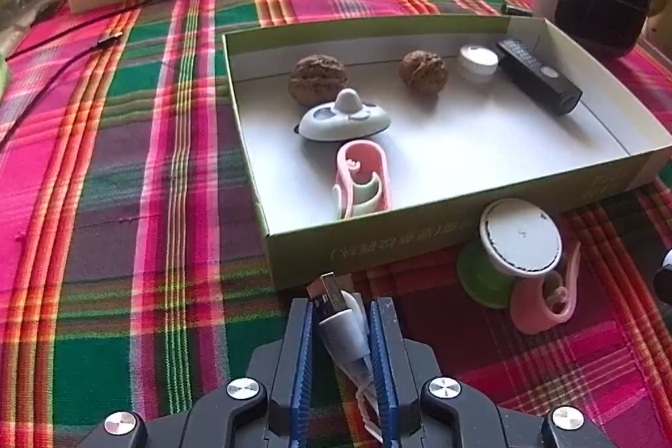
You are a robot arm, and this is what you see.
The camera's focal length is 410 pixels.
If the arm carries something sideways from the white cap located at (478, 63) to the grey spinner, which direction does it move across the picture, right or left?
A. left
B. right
A. left
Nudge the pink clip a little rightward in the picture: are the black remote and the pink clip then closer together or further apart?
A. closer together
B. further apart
A. closer together
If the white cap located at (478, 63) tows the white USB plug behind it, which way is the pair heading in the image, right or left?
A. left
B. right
B. right
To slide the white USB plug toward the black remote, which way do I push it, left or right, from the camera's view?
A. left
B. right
B. right
